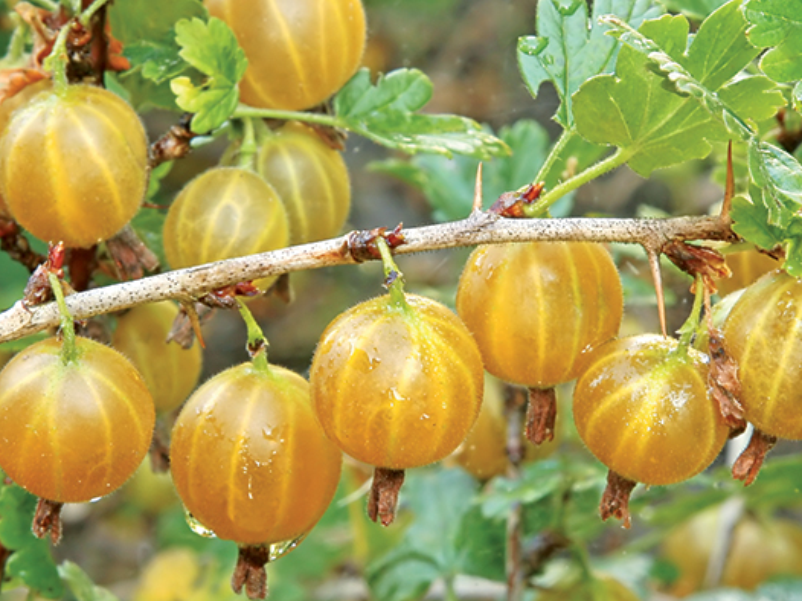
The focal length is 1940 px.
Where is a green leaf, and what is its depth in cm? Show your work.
Position in the image: (676, 93)
Endpoints: (578, 121), (764, 78)
Size in pixels = √((764 - 578)² + (121 - 78)²) = 191 px
Physical size ≈ 1.9 cm
Depth = focal length · physical size / size in pixels = 1940 · 1.9 / 191 = 19.3 cm
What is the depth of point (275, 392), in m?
0.203
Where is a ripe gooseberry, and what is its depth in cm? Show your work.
Position in the image: (252, 462)
Endpoints: (249, 319), (261, 597)
Size in pixels = √((261 - 249)² + (597 - 319)²) = 278 px
Physical size ≈ 2.9 cm
Depth = focal length · physical size / size in pixels = 1940 · 2.9 / 278 = 20.2 cm
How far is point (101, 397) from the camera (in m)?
0.198
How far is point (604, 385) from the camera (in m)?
0.199
